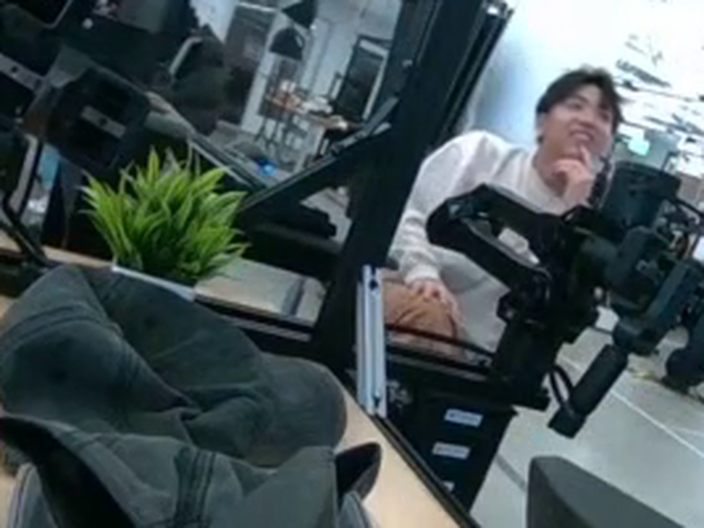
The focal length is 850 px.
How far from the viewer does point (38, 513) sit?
13.62 inches

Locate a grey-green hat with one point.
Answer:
(174, 424)

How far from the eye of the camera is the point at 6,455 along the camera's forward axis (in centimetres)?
39.6

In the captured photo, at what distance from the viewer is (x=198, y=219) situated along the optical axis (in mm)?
669

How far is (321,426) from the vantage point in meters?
0.50
